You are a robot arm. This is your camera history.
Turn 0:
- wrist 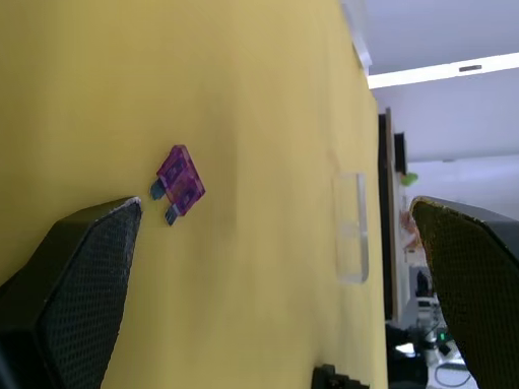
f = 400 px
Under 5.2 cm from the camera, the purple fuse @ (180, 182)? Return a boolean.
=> False
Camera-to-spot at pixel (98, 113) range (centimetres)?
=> Approx. 9.2 cm
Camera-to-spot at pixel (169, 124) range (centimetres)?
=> Approx. 11.9 cm
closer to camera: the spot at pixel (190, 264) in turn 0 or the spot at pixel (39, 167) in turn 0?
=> The spot at pixel (39, 167) in turn 0
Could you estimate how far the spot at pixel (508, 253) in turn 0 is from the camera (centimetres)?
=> Approx. 6.8 cm
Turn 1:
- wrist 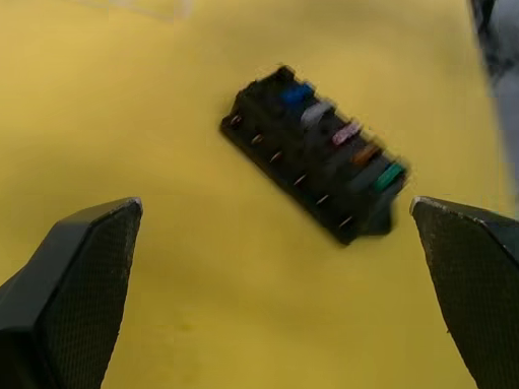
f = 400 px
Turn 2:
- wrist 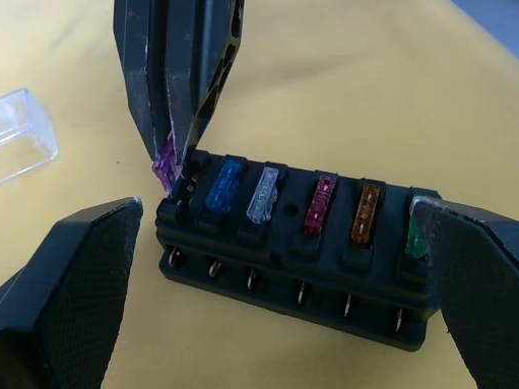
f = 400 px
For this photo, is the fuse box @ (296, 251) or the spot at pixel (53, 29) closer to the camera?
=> The fuse box @ (296, 251)
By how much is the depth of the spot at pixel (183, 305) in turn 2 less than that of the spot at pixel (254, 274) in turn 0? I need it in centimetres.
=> 3.0 cm
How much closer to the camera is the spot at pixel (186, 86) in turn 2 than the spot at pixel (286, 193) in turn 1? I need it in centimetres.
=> 11.2 cm
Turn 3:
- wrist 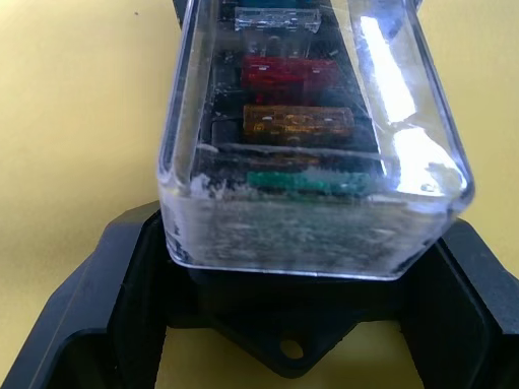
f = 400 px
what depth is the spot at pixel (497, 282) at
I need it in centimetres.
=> Approx. 6.6 cm
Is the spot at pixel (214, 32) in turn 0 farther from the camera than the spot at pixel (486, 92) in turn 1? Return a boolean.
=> False
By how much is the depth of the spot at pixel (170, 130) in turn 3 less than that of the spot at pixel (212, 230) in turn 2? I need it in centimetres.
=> 7.2 cm
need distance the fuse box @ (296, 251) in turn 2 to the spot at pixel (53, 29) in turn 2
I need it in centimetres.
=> Approx. 25.5 cm
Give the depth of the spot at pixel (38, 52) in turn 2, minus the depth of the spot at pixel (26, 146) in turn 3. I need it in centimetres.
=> 13.4 cm
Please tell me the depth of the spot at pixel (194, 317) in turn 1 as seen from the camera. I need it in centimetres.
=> Approx. 14.4 cm
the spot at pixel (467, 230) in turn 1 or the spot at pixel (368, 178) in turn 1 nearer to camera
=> The spot at pixel (467, 230) in turn 1
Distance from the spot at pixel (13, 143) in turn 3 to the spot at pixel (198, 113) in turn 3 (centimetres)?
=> Approx. 9.0 cm
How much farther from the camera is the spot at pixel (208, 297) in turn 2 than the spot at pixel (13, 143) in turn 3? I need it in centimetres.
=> 2.0 cm
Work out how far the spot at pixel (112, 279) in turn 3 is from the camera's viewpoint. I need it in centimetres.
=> Approx. 6.3 cm
